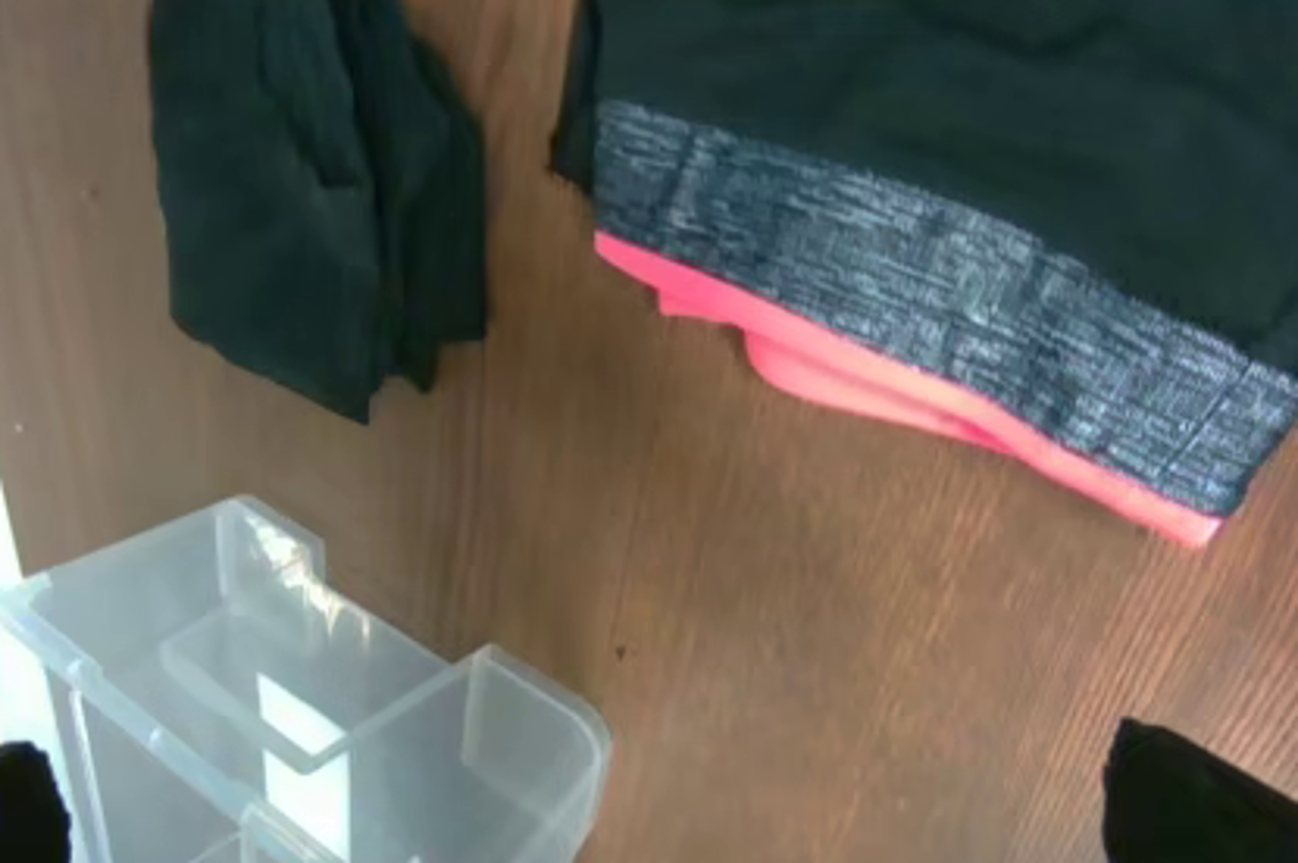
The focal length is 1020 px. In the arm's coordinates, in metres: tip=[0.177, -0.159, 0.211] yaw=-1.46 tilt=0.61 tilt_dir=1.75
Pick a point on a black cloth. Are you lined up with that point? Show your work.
Black cloth: at (314, 129)
Where the gripper would land, going straight down: (1010, 288)
Error right in the image ≈ -0.230 m
Error up in the image ≈ 0.007 m
Image right, in the arm's axes = (cos(yaw), sin(yaw)) = (cos(-1.46), sin(-1.46)) = (0.111, -0.994)
Image up, in the arm's axes = (-sin(yaw), cos(yaw)) = (0.994, 0.111)
Move = error right · image right + error up · image up = -0.230 · (0.111, -0.994) + 0.007 · (0.994, 0.111) = (-0.019, 0.229) m
Target = tip + move = (0.177, -0.159) + (-0.019, 0.229) = (0.158, 0.070) m
Distance to move = √((-0.019)² + 0.229²) = 0.230 m
Lined up (within 0.02 m)? 0.230 ≥ 0.02, so no
